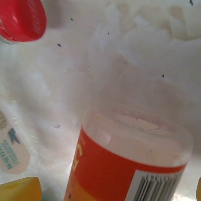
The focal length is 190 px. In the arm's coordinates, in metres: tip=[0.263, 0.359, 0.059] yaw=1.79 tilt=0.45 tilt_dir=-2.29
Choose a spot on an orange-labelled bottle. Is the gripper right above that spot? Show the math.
Orange-labelled bottle: pixel (127, 176)
Spot straight below the gripper: (119, 186)
Offset right in the picture ≈ 0.008 m
Offset up in the picture ≈ 0.013 m
Picture right, in the arm's axes = (cos(yaw), sin(yaw)) = (cos(1.79), sin(1.79)) = (-0.217, 0.976)
Picture up, in the arm's axes = (-sin(yaw), cos(yaw)) = (-0.976, -0.217)
Move = offset right × picture right + offset up × picture up = 0.008 × (-0.217, 0.976) + 0.013 × (-0.976, -0.217) = (-0.014, 0.005) m
Goal = tip + move = (0.263, 0.359) + (-0.014, 0.005) = (0.249, 0.364) m
Distance to move = √((-0.014)² + 0.005²) = 0.015 m
Lined up (within 0.02 m)? 0.015 < 0.02, so yes
